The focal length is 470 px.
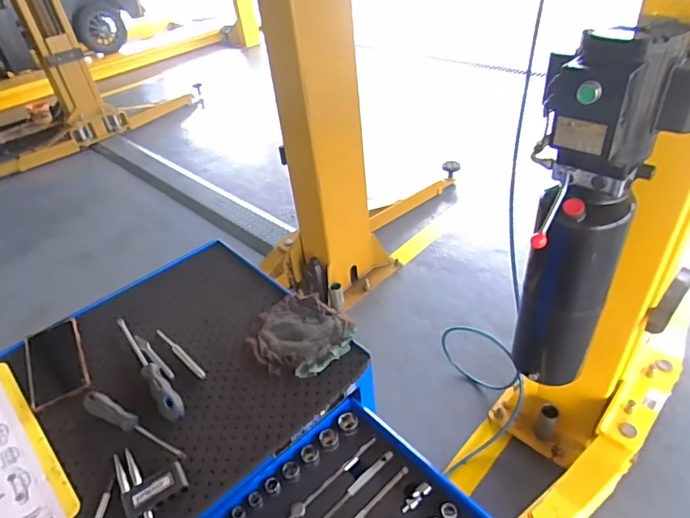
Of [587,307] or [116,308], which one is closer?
[116,308]

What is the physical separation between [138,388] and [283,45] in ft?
3.976

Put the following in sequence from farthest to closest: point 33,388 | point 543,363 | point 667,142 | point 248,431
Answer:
point 543,363
point 667,142
point 33,388
point 248,431

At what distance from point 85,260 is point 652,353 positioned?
8.552 ft

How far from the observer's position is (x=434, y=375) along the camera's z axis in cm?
184.0

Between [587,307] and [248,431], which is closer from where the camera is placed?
[248,431]

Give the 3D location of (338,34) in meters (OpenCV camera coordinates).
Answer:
(-0.023, -0.761, 1.599)

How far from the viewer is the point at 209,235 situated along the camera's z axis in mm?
2505

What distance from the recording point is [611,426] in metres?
1.346

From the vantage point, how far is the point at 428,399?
1820mm

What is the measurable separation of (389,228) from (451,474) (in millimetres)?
1239

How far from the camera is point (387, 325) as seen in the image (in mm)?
2041

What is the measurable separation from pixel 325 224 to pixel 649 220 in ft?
3.750

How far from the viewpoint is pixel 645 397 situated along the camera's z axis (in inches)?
56.03

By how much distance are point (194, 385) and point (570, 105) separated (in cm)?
75.9

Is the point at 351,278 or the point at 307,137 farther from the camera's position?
the point at 351,278

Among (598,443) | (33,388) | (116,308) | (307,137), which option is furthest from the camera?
(307,137)

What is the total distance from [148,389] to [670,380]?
152.1cm

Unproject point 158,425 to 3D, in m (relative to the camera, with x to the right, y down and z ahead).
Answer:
(-0.258, 0.230, 0.654)

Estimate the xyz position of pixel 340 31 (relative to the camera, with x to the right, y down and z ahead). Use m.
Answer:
(-0.015, -0.775, 1.605)

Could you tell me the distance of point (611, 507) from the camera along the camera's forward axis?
4.587ft

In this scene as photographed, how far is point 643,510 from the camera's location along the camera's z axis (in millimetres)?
1371

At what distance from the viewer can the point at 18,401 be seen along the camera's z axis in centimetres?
70.3
